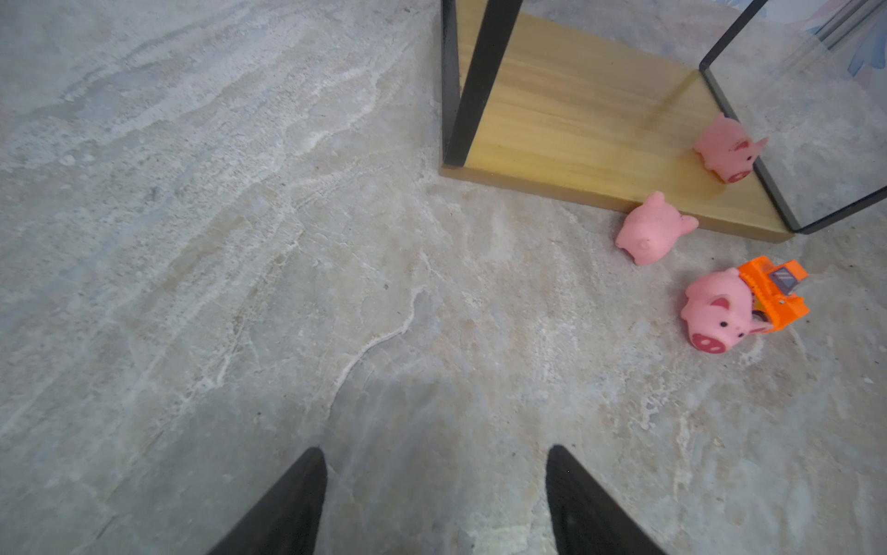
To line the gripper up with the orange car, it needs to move 214 mm to the right.
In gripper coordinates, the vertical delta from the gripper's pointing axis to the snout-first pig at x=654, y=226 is 31 mm up.
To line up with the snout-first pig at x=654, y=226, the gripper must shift right.
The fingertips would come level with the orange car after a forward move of 113 mm.
